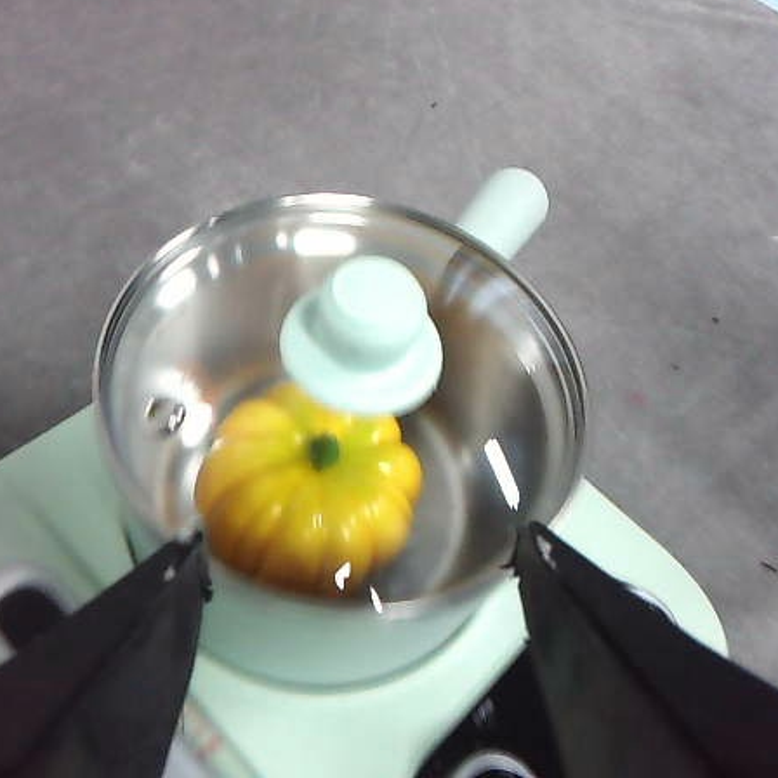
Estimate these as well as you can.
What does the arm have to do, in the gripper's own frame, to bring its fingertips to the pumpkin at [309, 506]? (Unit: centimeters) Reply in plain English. The fingertips will meet the pumpkin at [309, 506] after a gripper-frame move of 1.9 centimeters left, 6.9 centimeters down and 12.8 centimeters forward.
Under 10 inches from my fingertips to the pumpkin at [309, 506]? yes
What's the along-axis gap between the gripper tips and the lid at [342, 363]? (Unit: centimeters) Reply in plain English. To be level with the lid at [342, 363], the gripper must still advance 11.1 centimeters.
